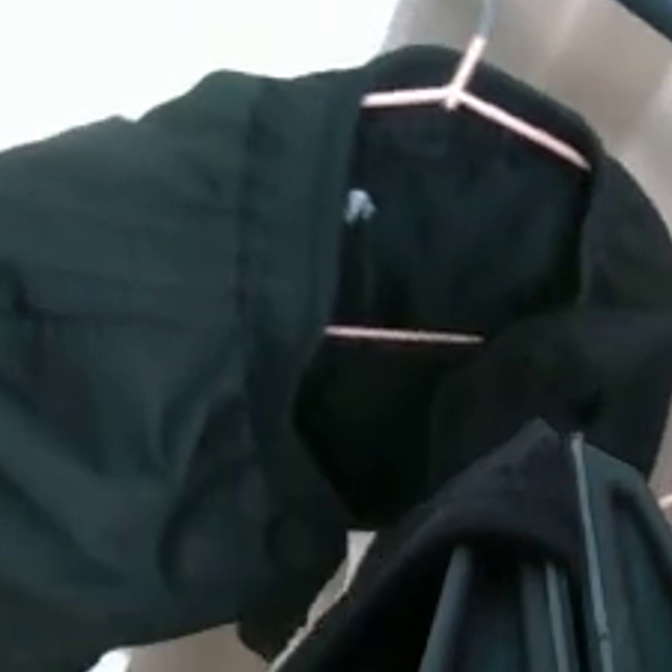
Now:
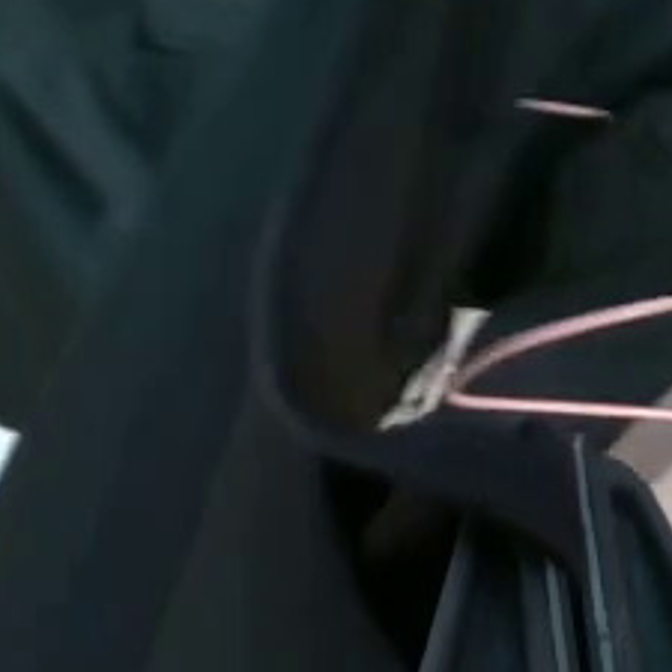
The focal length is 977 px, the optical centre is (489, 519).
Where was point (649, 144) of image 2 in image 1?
[520, 366]
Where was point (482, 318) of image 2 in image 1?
[373, 537]
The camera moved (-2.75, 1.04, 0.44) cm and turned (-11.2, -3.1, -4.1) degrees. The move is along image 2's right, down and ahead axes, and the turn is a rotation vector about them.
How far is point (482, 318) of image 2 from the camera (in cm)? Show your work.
In image 1: (373, 537)
Lens distortion: small
Without the rotation = (373, 537) rotated by (11.2, 3.1, 4.1) degrees = (431, 338)
Parallax in x = 431 - 482 = -51 px
Pixels from centre = 431 - 489 = -58 px
Depth = (focal length * move right - pixels from centre * move ahead) / parallax = (977 * (-2.75) - (-58) * 0.44) / (-51) = (-2686.75 - (-25.52)) / (-51) = -2661.23 / (-51) = 52.2 cm
